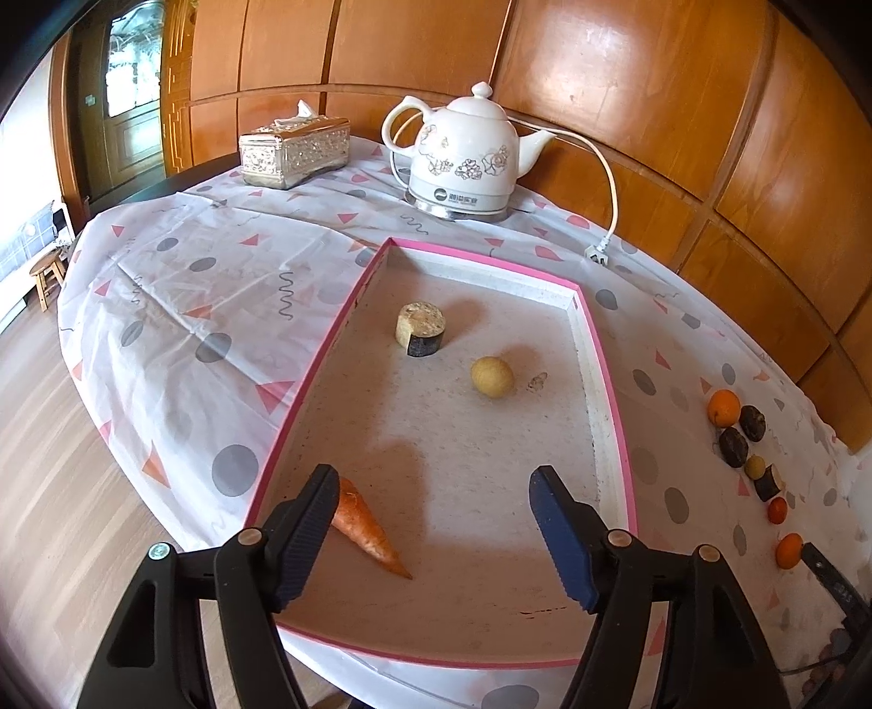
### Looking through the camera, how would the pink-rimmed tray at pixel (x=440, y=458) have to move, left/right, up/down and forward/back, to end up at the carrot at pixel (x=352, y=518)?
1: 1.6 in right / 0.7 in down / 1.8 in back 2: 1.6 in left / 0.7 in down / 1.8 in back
2

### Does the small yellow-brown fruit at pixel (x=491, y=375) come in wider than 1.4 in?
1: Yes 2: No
2

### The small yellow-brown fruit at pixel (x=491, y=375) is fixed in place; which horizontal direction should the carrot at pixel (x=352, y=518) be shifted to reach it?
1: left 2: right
2

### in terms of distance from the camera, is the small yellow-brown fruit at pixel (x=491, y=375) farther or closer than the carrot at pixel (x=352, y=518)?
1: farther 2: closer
1

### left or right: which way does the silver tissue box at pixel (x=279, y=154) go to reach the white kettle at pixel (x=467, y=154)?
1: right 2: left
1

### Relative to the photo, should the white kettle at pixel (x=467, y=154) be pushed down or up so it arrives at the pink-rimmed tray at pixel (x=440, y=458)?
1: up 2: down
2

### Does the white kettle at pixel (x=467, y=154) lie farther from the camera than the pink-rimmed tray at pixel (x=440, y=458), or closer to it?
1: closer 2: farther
2

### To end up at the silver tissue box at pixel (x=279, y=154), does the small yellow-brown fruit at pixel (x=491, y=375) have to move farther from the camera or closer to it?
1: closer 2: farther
2

